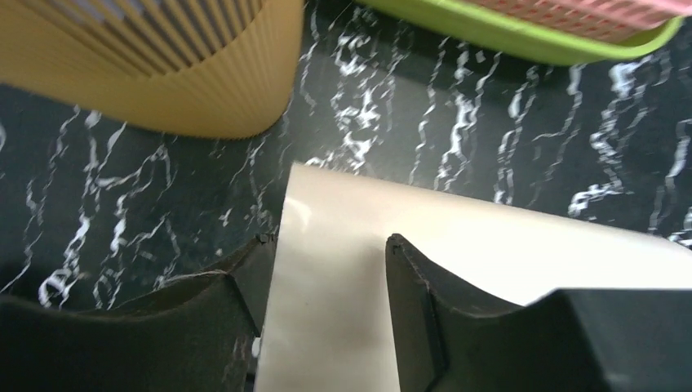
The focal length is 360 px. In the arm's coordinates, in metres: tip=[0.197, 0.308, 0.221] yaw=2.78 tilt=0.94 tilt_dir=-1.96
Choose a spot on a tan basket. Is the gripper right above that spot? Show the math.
Tan basket: at (179, 64)
Going straight down, the gripper lands at: (328, 239)
Gap right in the picture: about -0.064 m
Gap up in the picture: about 0.075 m
Picture right, in the arm's axes = (cos(yaw), sin(yaw)) = (cos(2.78), sin(2.78)) = (-0.935, 0.354)
Picture up, in the arm's axes = (-sin(yaw), cos(yaw)) = (-0.354, -0.935)
Move = gap right * picture right + gap up * picture up = -0.064 * (-0.935, 0.354) + 0.075 * (-0.354, -0.935) = (0.033, -0.093) m
Goal = tip + move = (0.197, 0.308) + (0.033, -0.093) = (0.230, 0.215) m
Length of the move = sqrt(0.033^2 + (-0.093)^2) = 0.099 m
Lined up (within 0.02 m)? 0.099 >= 0.02, so no
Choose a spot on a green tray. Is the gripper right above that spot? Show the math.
Green tray: at (459, 20)
Going straight down, the gripper lands at: (328, 239)
Gap right in the picture: about 0.117 m
Gap up in the picture: about 0.188 m
Picture right, in the arm's axes = (cos(yaw), sin(yaw)) = (cos(2.78), sin(2.78)) = (-0.935, 0.354)
Picture up, in the arm's axes = (-sin(yaw), cos(yaw)) = (-0.354, -0.935)
Move = gap right * picture right + gap up * picture up = 0.117 * (-0.935, 0.354) + 0.188 * (-0.354, -0.935) = (-0.176, -0.134) m
Goal = tip + move = (0.197, 0.308) + (-0.176, -0.134) = (0.021, 0.174) m
Length of the move = sqrt((-0.176)^2 + (-0.134)^2) = 0.221 m
Lined up (within 0.02 m)? 0.221 >= 0.02, so no
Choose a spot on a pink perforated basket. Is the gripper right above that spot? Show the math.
Pink perforated basket: at (606, 20)
Going straight down, the gripper lands at: (328, 239)
Gap right in the picture: about 0.229 m
Gap up in the picture: about 0.172 m
Picture right, in the arm's axes = (cos(yaw), sin(yaw)) = (cos(2.78), sin(2.78)) = (-0.935, 0.354)
Picture up, in the arm's axes = (-sin(yaw), cos(yaw)) = (-0.354, -0.935)
Move = gap right * picture right + gap up * picture up = 0.229 * (-0.935, 0.354) + 0.172 * (-0.354, -0.935) = (-0.275, -0.080) m
Goal = tip + move = (0.197, 0.308) + (-0.275, -0.080) = (-0.078, 0.228) m
Length of the move = sqrt((-0.275)^2 + (-0.080)^2) = 0.286 m
Lined up (within 0.02 m)? 0.286 >= 0.02, so no
